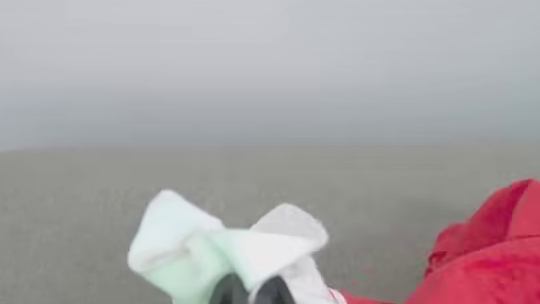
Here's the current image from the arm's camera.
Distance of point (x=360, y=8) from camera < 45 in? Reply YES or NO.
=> YES
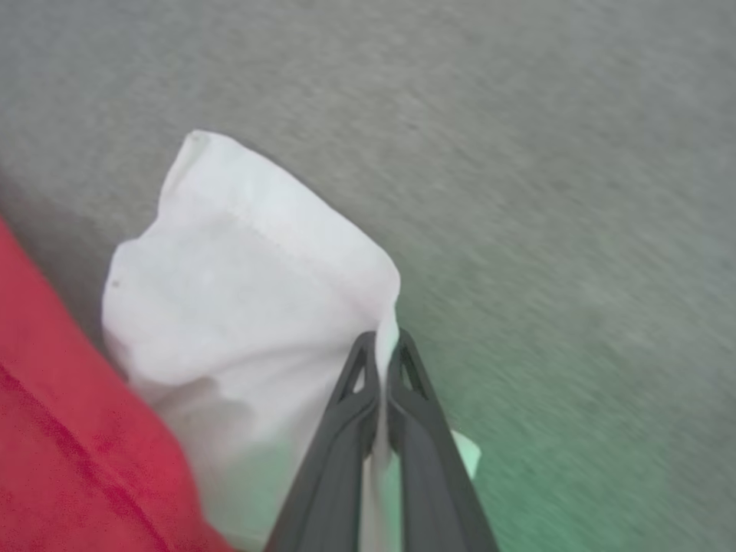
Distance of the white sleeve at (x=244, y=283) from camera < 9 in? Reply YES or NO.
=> YES
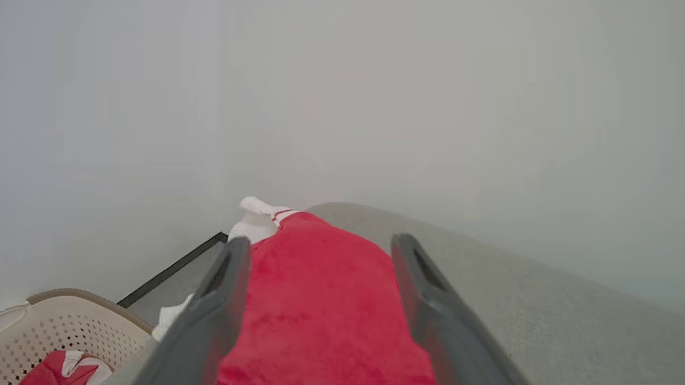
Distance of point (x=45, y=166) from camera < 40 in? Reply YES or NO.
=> YES
